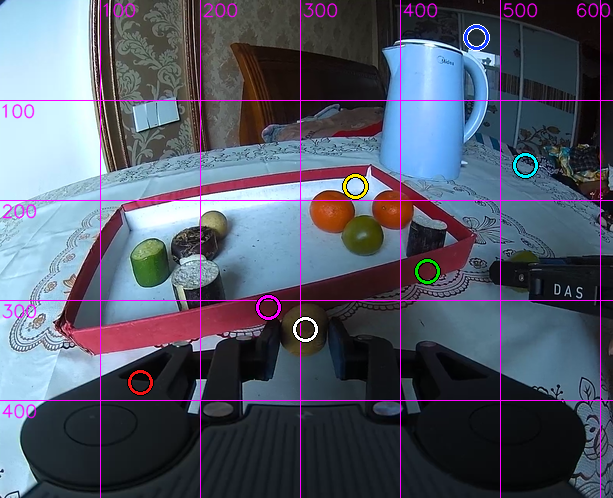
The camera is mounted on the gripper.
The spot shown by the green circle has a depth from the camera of 21.2 cm.
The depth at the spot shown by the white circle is 14.1 cm.
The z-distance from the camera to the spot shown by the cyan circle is 58.1 cm.
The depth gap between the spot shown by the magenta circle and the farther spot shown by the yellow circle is 18.8 cm.
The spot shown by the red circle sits 6.2 cm from the camera.
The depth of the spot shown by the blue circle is 226.6 cm.
